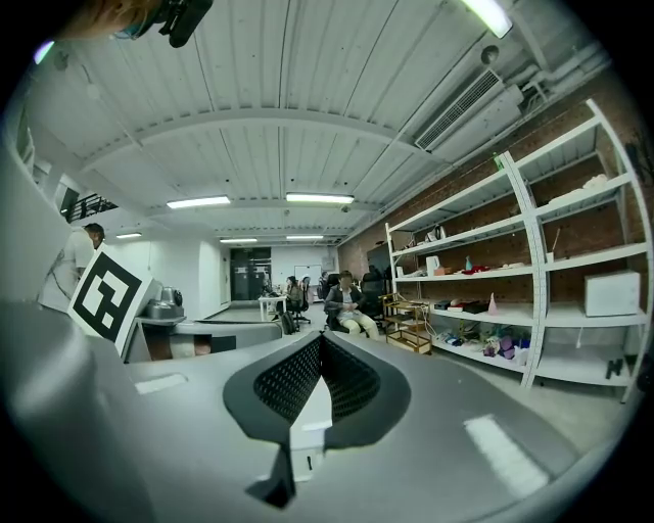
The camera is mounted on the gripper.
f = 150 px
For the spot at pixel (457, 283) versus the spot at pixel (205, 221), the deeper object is the spot at pixel (205, 221).
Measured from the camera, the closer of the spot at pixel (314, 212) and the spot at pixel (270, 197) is the spot at pixel (270, 197).
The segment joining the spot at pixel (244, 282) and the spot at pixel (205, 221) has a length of 2.43 metres.
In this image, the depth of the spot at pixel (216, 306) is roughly 4.25 metres.
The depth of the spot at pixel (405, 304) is 1.87 metres.
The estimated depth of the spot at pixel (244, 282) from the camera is 5.07 metres.
